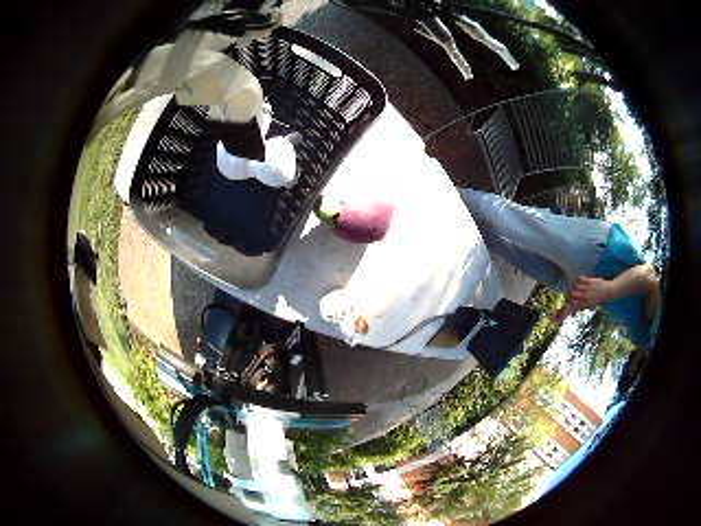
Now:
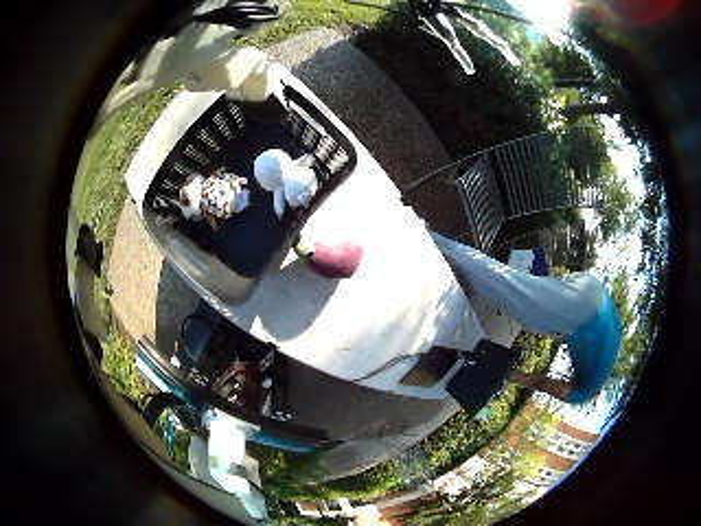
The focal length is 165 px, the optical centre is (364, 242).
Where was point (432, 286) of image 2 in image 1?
[460, 244]
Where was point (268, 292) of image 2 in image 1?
[289, 267]
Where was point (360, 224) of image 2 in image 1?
[385, 180]
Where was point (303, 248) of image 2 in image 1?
[326, 210]
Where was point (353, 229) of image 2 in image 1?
[378, 185]
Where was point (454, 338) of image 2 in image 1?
[477, 298]
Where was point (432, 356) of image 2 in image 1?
[457, 317]
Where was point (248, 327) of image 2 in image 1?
[272, 308]
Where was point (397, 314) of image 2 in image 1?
[428, 276]
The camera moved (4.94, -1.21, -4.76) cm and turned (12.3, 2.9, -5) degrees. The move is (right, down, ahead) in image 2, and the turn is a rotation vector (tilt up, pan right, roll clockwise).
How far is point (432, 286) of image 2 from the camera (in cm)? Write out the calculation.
Same point in image 1: (460, 244)
Lens distortion: too large to triangulate
Depth by eye: about 57.7 cm
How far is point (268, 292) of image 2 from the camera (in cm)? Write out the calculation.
Same point in image 1: (289, 267)
Lens distortion: too large to triangulate
Depth by eye: about 37.2 cm
